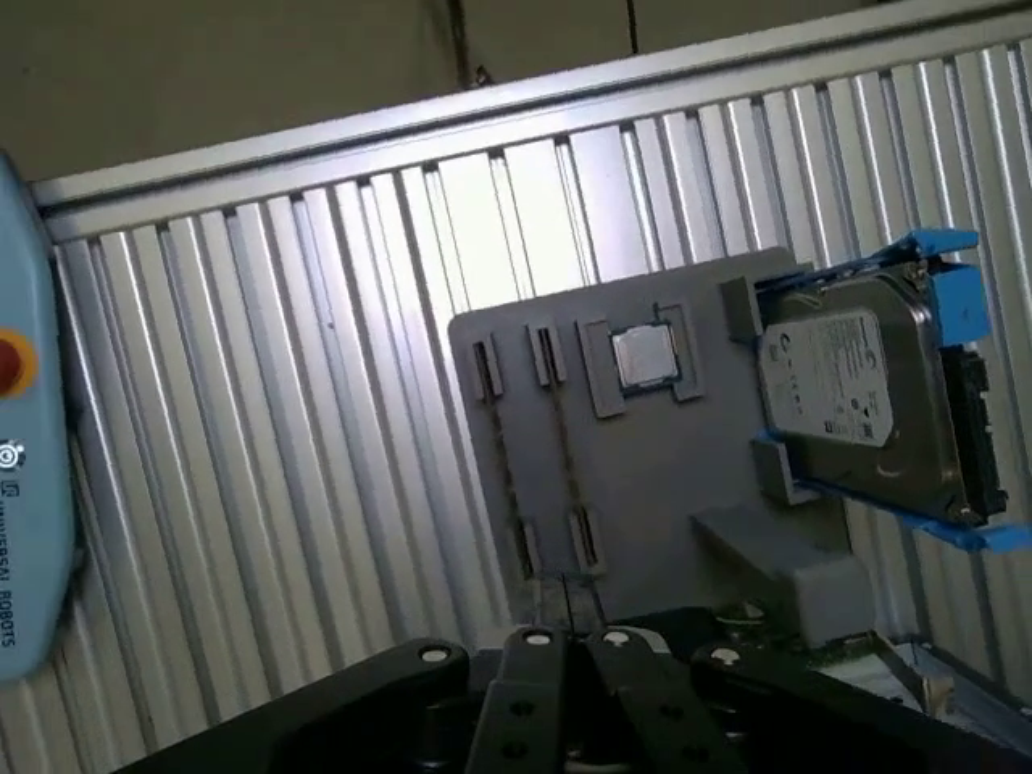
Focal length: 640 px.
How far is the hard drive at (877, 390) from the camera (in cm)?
27.1
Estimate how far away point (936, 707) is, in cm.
26.3
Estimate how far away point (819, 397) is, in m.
0.306
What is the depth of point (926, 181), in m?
0.379
